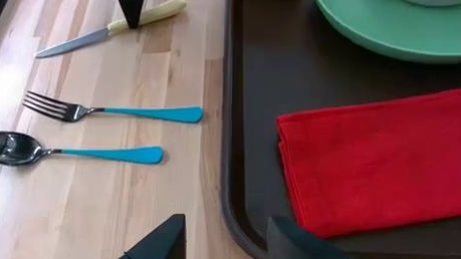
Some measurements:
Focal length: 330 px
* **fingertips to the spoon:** 31.9 cm
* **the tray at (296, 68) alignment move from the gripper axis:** Right 9.3 cm / up 4.4 cm
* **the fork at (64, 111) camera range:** 37.5 cm
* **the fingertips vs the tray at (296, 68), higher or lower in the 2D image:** Lower
